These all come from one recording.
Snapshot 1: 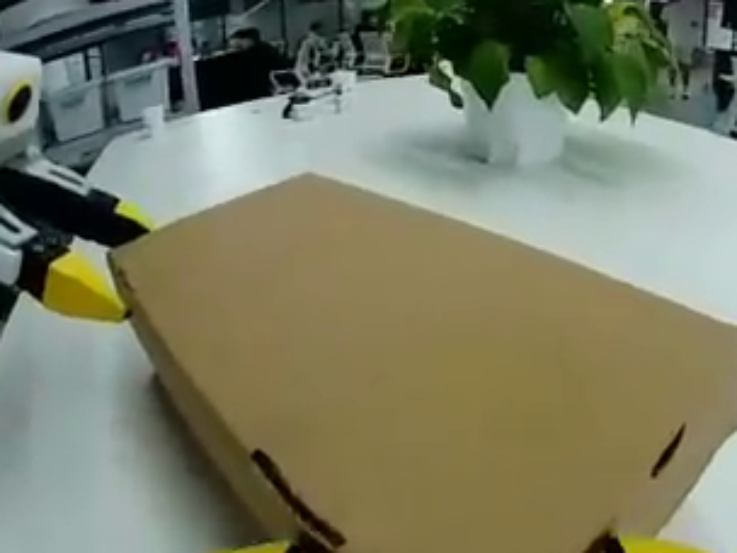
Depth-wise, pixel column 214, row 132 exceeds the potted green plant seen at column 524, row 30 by 25.4 inches.
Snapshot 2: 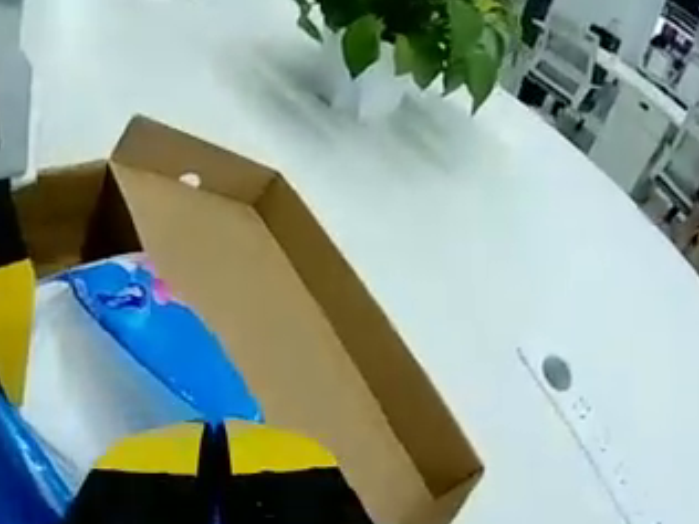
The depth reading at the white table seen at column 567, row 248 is 23.5 inches.
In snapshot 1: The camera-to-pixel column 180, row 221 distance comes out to 11.8 inches.
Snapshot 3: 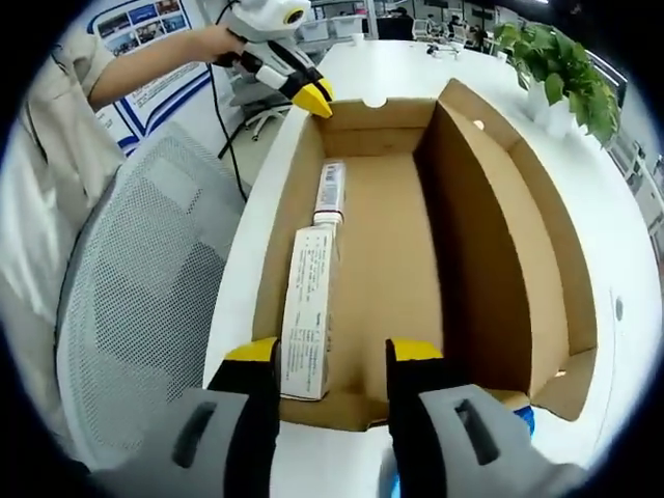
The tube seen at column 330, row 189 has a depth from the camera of 8.8 inches.
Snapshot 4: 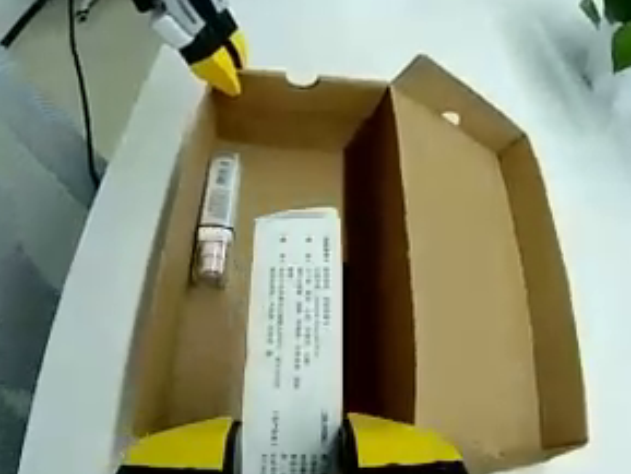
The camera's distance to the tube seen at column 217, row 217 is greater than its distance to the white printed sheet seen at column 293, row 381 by 9.2 inches.
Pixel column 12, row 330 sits 12.9 inches from the camera.
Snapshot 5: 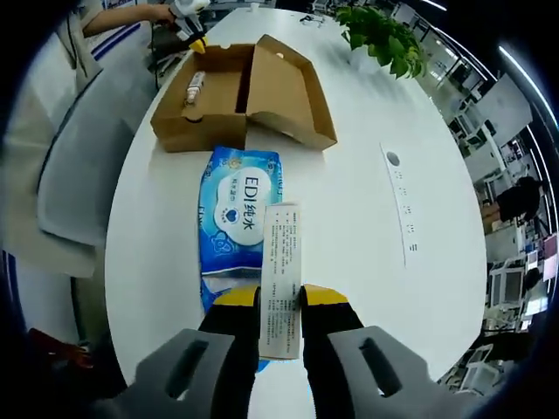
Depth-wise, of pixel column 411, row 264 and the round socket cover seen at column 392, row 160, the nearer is pixel column 411, row 264.
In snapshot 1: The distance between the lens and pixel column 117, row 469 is 9.8 inches.
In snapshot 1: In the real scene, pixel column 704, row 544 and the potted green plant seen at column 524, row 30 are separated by 21.4 inches, point to point.
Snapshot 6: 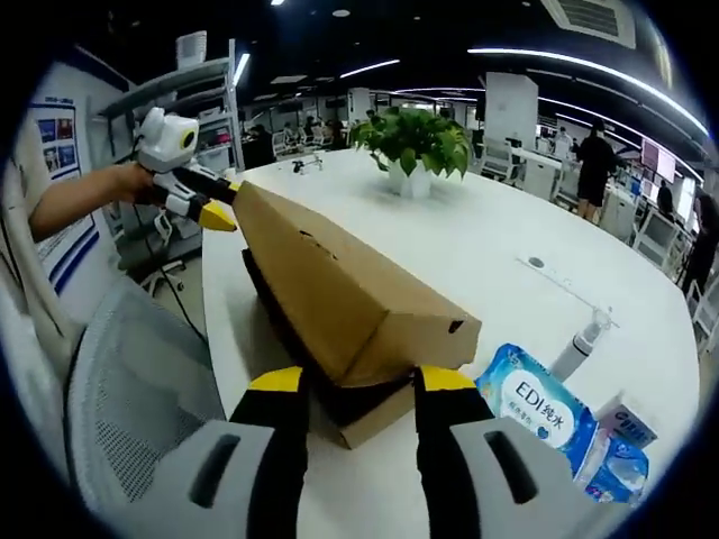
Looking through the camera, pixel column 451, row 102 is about 197.0 inches away.
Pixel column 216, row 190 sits 11.1 inches from the camera.
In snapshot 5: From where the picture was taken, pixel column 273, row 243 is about 5.2 inches away.
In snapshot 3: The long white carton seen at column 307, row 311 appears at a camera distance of 5.1 inches.
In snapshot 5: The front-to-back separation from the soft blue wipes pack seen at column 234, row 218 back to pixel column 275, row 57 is 4.5 inches.
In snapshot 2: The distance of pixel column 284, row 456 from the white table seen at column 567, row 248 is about 23.5 inches.
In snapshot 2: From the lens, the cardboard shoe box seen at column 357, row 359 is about 13.4 inches away.
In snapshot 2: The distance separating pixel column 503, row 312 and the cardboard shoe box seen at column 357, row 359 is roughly 7.7 inches.
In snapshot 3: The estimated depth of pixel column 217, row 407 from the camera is 1.9 inches.
